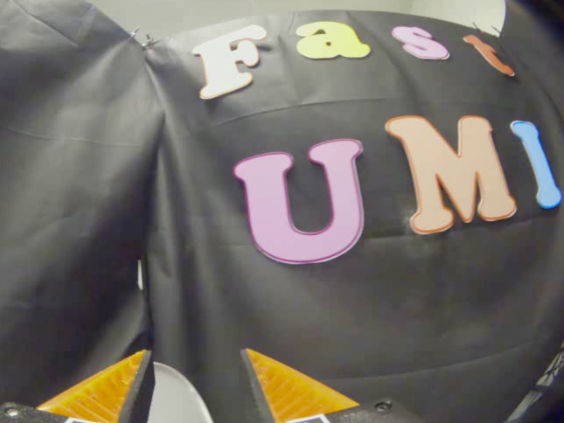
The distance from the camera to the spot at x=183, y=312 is 54.2 cm.
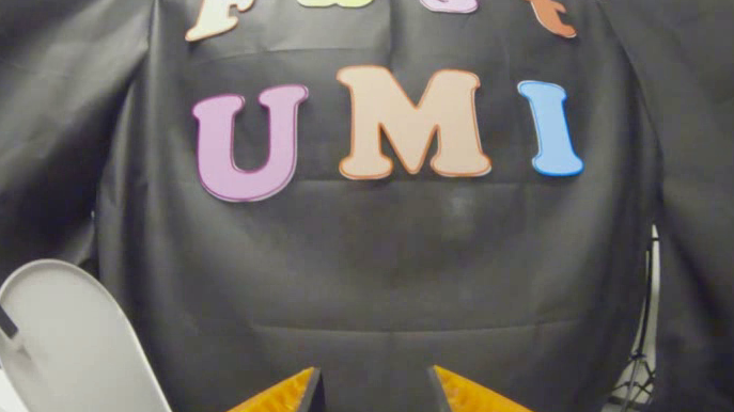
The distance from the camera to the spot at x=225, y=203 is 69.3 cm.
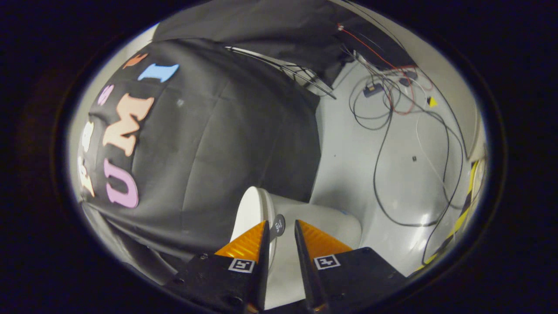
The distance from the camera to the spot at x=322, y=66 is 72.1 cm.
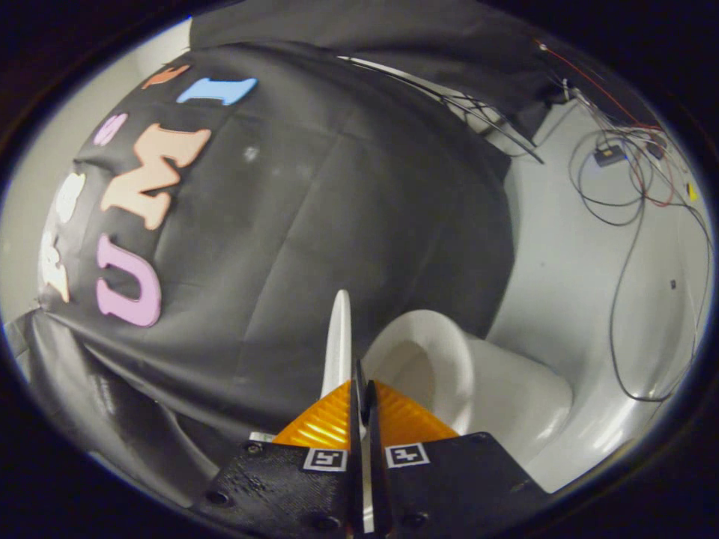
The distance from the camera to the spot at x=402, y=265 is 54.6 cm.
